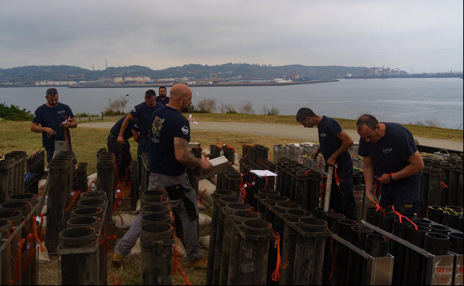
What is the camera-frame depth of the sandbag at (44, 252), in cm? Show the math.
Opposite edges: (41, 241), (45, 263)
True span parallel to the image plane: about 28.0 cm
Apparent span = sqrt((45 - 41)^2 + (263 - 241)^2) = 22 px
Focal length: about 370 px
Distance from the camera = focal length * true span / apparent span = 370 * 28.0 / 22 = 470.9 cm
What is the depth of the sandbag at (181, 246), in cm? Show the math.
Opposite edges: (177, 237), (182, 256)
True span parallel to the image plane: about 28.5 cm
Apparent span = sqrt((182 - 177)^2 + (256 - 237)^2) = 20 px
Distance from the camera = focal length * true span / apparent span = 370 * 28.5 / 20 = 527.2 cm
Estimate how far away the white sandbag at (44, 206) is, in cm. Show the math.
Opposite edges: (40, 196), (41, 213)
True span parallel to the image plane: about 29.7 cm
Apparent span = sqrt((41 - 40)^2 + (213 - 196)^2) = 17 px
Distance from the camera = focal length * true span / apparent span = 370 * 29.7 / 17 = 646.4 cm
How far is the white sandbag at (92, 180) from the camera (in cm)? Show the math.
Opposite edges: (93, 173), (93, 190)
True span parallel to the image plane: about 36.3 cm
Apparent span = 190 - 173 = 17 px
Distance from the camera = focal length * true span / apparent span = 370 * 36.3 / 17 = 790.1 cm
